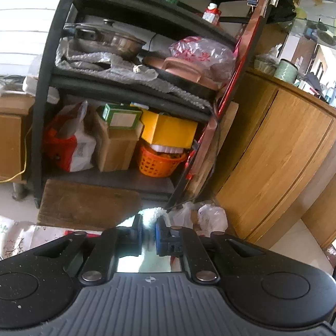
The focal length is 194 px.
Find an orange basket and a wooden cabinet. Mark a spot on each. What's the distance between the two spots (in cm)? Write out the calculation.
Orange basket: at (160, 161), depth ~ 79.9 cm
Wooden cabinet: at (277, 160), depth ~ 61.5 cm
Difference in the image plane ~ 44.1 cm
Depth difference = 79.9 - 61.5 = 18.4 cm
Total distance = sqrt(difference in the image plane**2 + depth difference**2) = sqrt(44.1**2 + 18.4**2) = 47.8 cm
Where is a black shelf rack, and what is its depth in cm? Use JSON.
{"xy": [47, 85], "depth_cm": 41.9}
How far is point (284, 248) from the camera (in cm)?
99.6
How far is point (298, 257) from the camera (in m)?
0.967
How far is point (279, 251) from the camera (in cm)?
95.5
